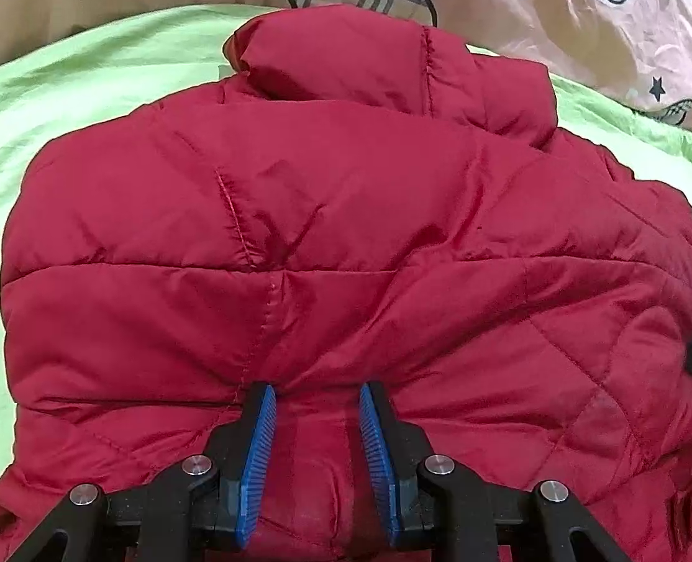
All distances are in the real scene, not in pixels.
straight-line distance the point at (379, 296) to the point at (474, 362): 0.041 meters
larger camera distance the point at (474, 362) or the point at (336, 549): The point at (474, 362)
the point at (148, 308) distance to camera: 0.100 meters
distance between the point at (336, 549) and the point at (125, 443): 0.068 meters
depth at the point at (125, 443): 0.093 meters
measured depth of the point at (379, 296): 0.121 meters
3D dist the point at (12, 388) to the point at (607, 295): 0.235 meters
